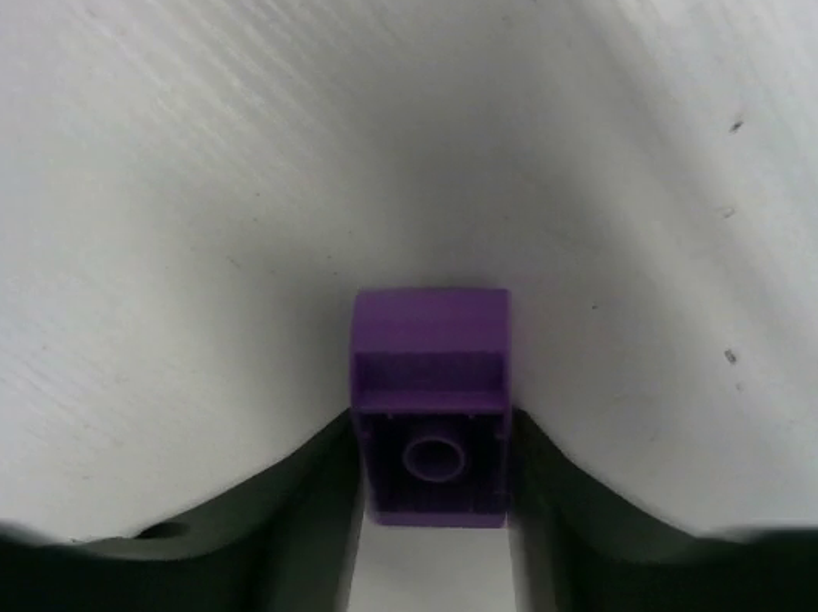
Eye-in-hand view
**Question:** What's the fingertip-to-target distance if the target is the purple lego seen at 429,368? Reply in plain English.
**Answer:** The separation between the fingertips and the purple lego seen at 429,368 measures 36 millimeters.

